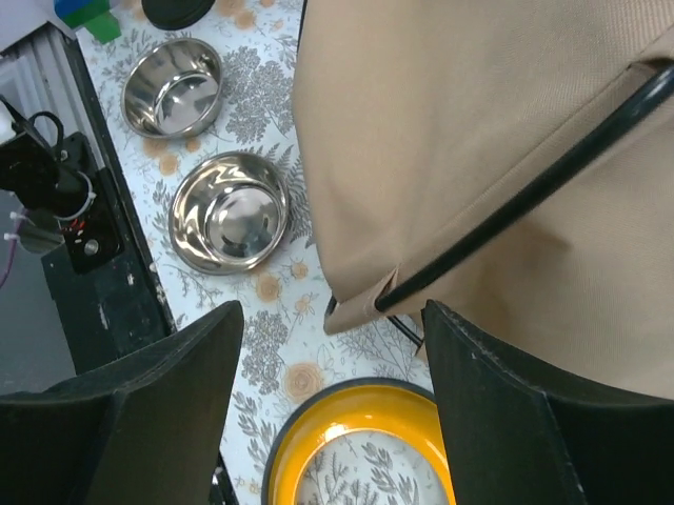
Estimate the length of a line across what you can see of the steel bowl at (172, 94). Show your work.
Physical span ≈ 12.1 cm
Edge pixels: (123, 88), (221, 88)
Apparent span = 221 - 123 = 98 px
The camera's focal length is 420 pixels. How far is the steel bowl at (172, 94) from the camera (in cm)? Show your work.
Distance from the camera = focal length · physical span / apparent span = 420 · 12.1 / 98 = 51.9 cm
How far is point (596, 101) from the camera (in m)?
0.104
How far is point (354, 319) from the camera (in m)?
0.193
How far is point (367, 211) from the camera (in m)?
0.212
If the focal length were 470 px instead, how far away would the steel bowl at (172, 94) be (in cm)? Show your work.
Distance from the camera = focal length · physical span / apparent span = 470 · 12.1 / 98 = 58.0 cm
